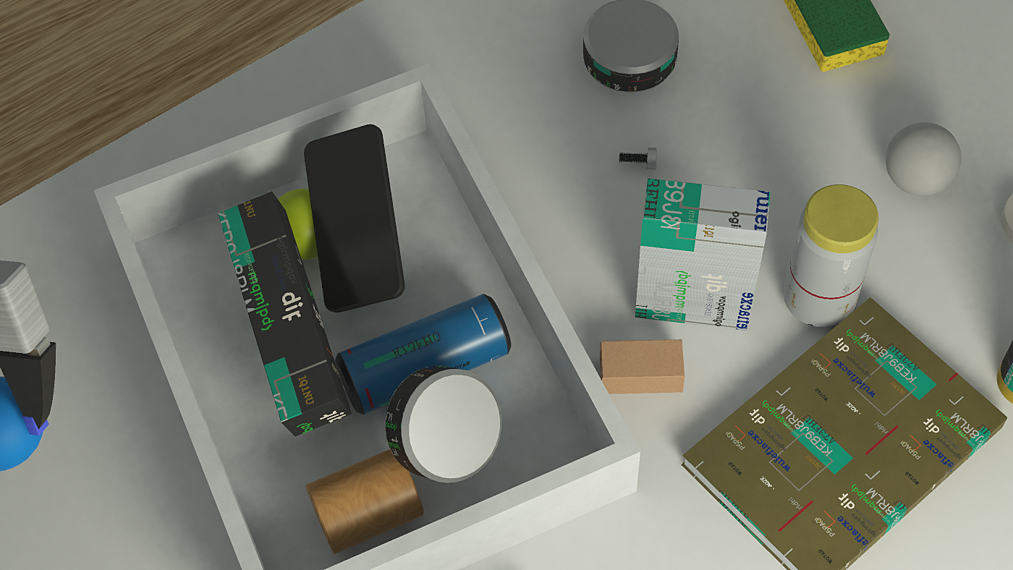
**Distance of the can at (x=630, y=45) relative to the box at (x=700, y=253)?
A) 28 cm
B) 47 cm
C) 135 cm
D) 80 cm**
A

**I'd like the distance from the camera to the cylinder at (x=364, y=500).
A) 57 cm
B) 122 cm**
B

**Is the box at (x=700, y=253) more in the foreground than the can at (x=630, y=45)?
A) Yes
B) No**
A

**the camera and point (x=706, y=125) more than 80 cm apart?
A) Yes
B) No**
A

**How far away does point (x=516, y=347) sit from the point where this was shot?
A) 410 cm
B) 77 cm
C) 235 cm
D) 134 cm**
D

**Tell me which of point (x=846, y=517) and point (x=82, y=101) sits nearer to the lens.
A) point (x=846, y=517)
B) point (x=82, y=101)**
A

**does the camera sit more than 80 cm from point (x=802, y=495)
A) Yes
B) No**
A

